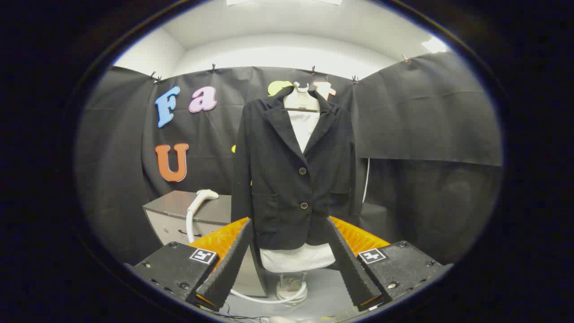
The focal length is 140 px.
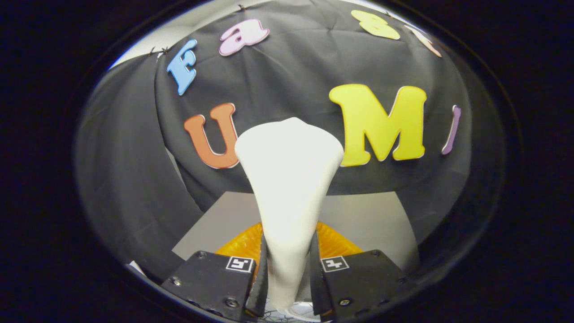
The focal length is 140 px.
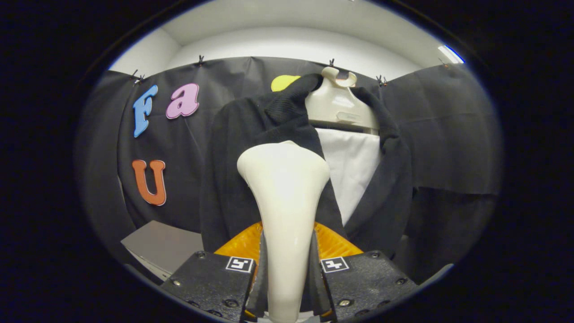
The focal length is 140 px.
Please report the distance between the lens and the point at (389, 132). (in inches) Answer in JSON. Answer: {"value_in": 7.7}
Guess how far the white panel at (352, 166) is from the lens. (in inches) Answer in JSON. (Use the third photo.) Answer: {"value_in": 7.6}
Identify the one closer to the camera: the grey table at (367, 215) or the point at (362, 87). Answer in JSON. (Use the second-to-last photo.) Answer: {"value": "grey table at (367, 215)"}
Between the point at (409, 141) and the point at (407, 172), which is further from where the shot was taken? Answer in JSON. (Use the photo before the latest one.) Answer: {"value": "point at (407, 172)"}
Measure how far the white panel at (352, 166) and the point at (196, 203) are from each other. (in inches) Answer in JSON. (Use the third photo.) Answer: {"value_in": 28.4}
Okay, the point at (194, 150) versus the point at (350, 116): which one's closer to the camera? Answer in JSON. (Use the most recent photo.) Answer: {"value": "point at (350, 116)"}
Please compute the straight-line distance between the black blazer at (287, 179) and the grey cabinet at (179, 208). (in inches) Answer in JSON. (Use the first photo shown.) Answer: {"value_in": 20.0}
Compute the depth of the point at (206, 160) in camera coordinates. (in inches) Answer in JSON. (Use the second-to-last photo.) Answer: {"value_in": 22.5}
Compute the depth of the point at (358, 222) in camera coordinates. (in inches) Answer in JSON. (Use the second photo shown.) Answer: {"value_in": 9.3}
